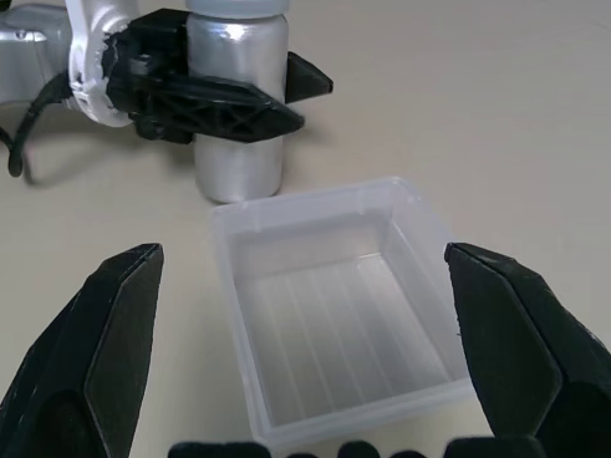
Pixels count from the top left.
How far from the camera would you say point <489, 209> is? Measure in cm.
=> 31 centimetres
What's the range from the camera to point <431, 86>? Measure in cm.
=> 43 centimetres
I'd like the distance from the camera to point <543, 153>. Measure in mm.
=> 356 millimetres
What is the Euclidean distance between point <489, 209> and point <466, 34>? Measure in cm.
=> 31 centimetres
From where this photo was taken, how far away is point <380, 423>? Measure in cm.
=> 20 centimetres
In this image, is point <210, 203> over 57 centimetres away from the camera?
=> Nope
